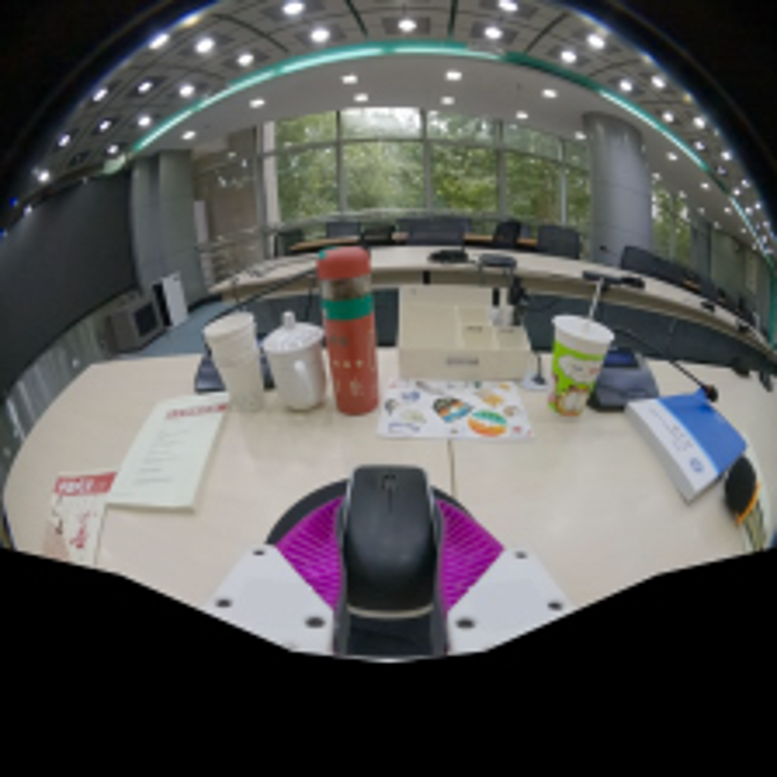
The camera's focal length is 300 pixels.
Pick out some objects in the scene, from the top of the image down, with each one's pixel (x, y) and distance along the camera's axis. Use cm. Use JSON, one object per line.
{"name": "red thermos bottle", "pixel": [345, 275], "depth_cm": 33.1}
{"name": "beige box", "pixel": [445, 331], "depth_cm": 50.4}
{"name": "green and white cup", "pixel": [581, 345], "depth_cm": 32.0}
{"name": "white lidded mug", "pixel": [293, 348], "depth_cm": 37.8}
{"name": "black desk microphone", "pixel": [206, 379], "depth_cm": 49.8}
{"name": "white paper cup", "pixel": [244, 383], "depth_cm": 41.9}
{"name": "sticker sheet", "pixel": [466, 411], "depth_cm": 42.3}
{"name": "white booklet", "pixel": [164, 463], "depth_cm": 33.0}

